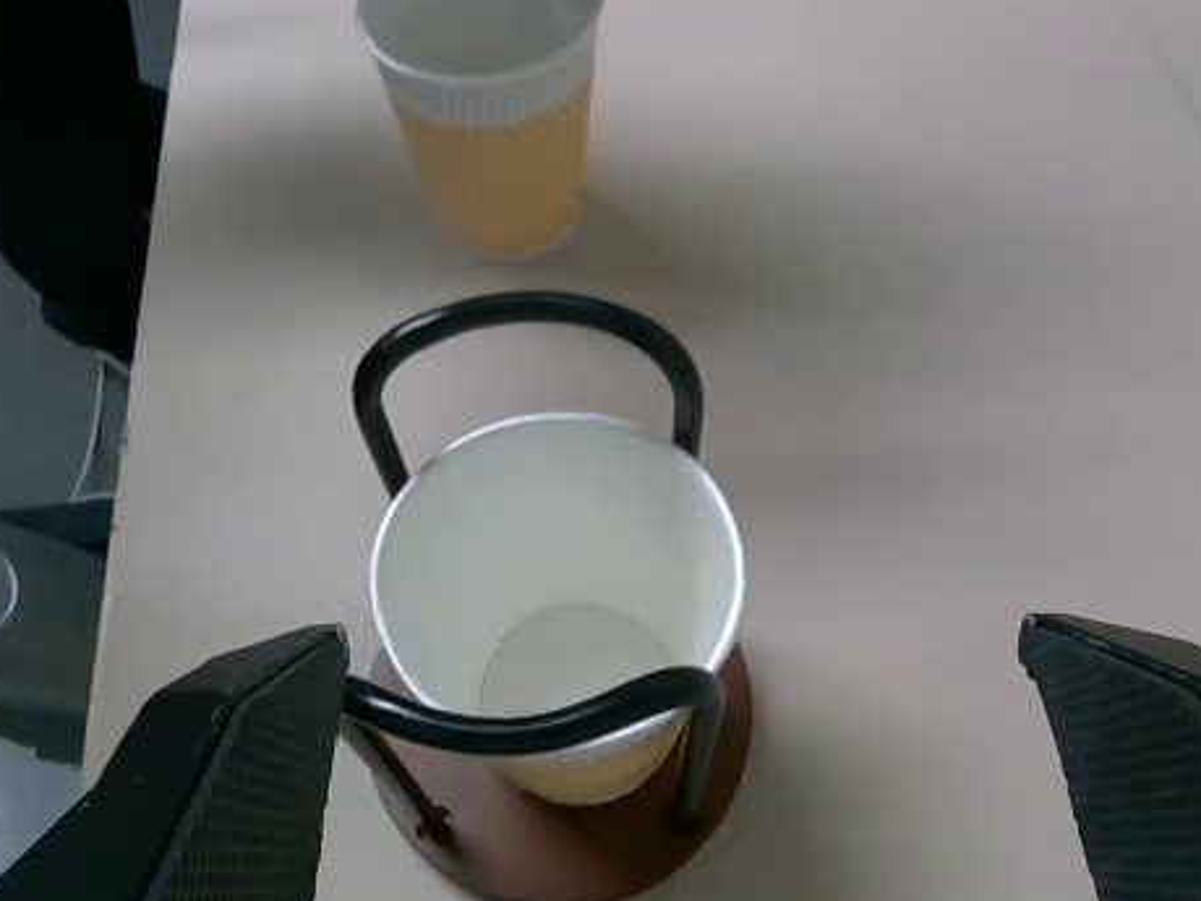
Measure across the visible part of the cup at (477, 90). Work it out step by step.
Real size ≈ 6.1 cm
Edge pixels: (384, 81), (589, 102)
Size in pixels = √((589 − 384)² + (102 − 81)²) = 206 px
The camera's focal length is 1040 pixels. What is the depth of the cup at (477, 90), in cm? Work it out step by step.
Depth = focal length × real size / size in pixels = 1040 × 6.1 / 206 = 30.8 cm
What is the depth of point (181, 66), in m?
0.409
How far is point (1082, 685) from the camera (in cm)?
9.4
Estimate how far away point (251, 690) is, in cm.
8.0
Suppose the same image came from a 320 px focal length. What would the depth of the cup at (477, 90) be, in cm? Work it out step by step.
Depth = focal length × real size / size in pixels = 320 × 6.1 / 206 = 9.5 cm
